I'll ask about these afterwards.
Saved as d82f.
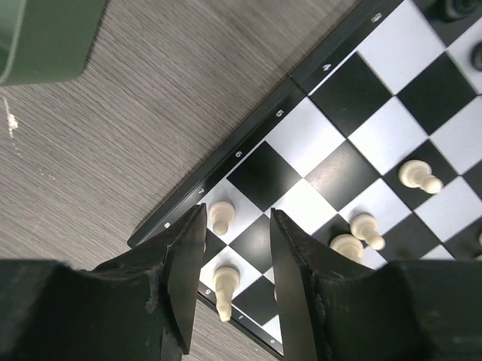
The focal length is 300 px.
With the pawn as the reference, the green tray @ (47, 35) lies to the left in the picture.
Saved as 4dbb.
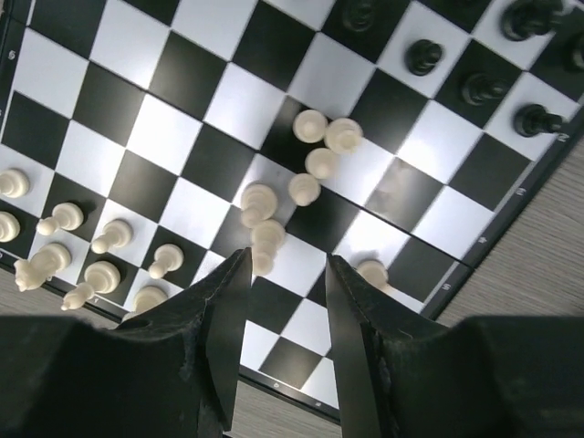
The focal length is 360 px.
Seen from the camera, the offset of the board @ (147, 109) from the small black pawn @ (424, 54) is 0.13 m left, 0.01 m down and 0.03 m forward.
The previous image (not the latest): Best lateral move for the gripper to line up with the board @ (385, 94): right.
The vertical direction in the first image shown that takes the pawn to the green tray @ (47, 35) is up.
